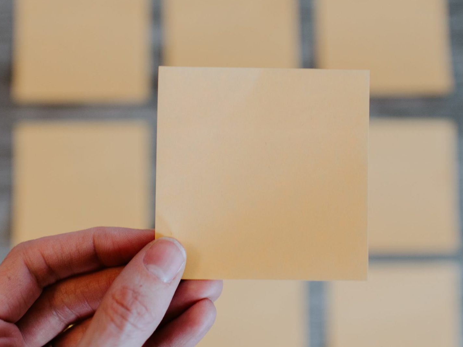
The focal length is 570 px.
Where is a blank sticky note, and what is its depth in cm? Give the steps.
Position in the image: (264, 171)
Edges: (167, 66), (361, 278)
Span in pixels = √((361 − 167)² + (278 − 66)²) = 287 px
Real span ≈ 10.3 cm
Distance = focal length × real span / span in pixels = 570 × 10.3 / 287 = 20.5 cm
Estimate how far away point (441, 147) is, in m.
0.308
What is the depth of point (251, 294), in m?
0.308
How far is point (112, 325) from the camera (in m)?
0.188
